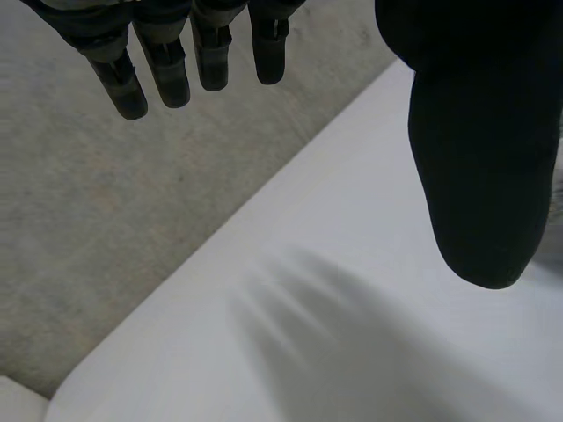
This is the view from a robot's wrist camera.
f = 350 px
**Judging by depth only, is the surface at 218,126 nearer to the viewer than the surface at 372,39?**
Yes.

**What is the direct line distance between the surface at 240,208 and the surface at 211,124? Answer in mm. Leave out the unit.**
143

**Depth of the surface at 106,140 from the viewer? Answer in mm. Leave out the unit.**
483

